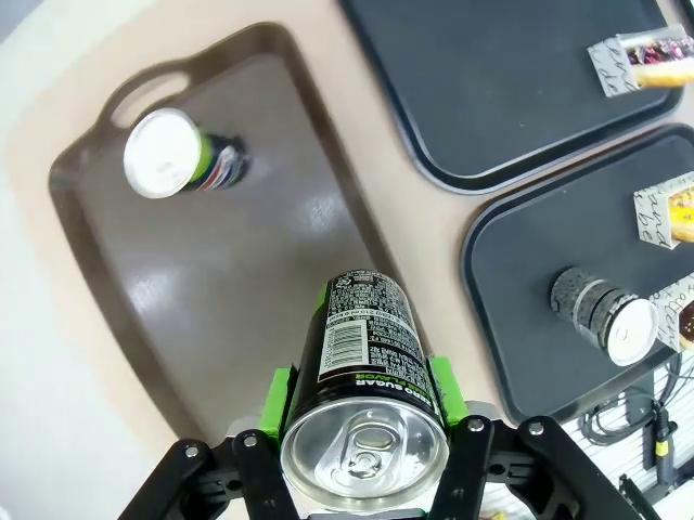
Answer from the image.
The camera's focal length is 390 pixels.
Any idea how far the black Pepsi can at (363, 336) is from the spot at pixel (595, 64)?
353 millimeters.
the depth at the black Pepsi can at (363, 336)?
137 millimeters.
is the spot at pixel (104, 479) behind the spot at pixel (472, 111) depth-wise
Return a boolean.
True
